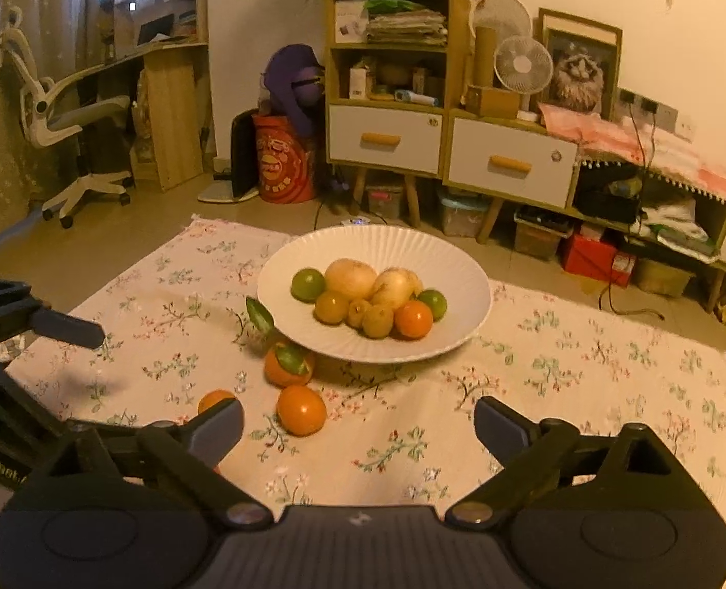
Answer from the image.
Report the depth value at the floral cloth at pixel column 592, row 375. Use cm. 29.4cm.
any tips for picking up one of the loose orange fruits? Close the jaws gently around its middle so it doesn't bruise or roll away.
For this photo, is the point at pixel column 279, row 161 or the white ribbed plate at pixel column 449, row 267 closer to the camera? The white ribbed plate.
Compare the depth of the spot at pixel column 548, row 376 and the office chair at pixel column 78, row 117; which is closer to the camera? The spot at pixel column 548, row 376.
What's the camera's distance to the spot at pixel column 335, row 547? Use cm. 4.4cm.
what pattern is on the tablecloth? Small flowers with leafy sprigs
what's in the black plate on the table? The plate is white; it holds fruit.
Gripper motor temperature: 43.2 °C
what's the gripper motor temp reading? The gripper motor is at 43.2 °C.
